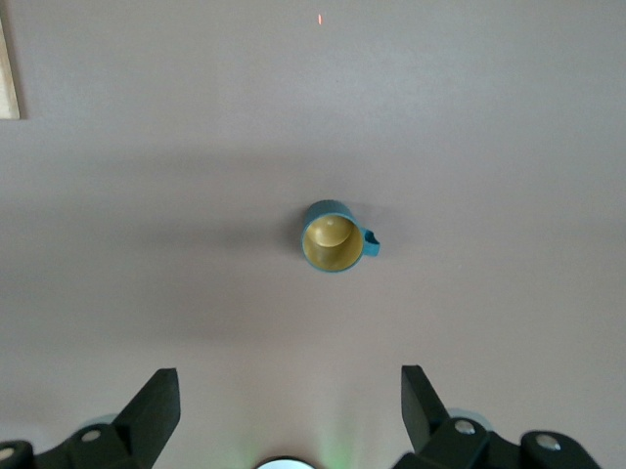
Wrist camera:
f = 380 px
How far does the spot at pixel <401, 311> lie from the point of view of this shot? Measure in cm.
~61.5 cm
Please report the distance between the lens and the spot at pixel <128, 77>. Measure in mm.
~513 mm
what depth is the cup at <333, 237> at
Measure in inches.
~22.6 in
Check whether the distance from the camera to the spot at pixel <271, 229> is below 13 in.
no
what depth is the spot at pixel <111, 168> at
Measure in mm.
~548 mm
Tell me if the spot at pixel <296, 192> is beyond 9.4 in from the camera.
yes
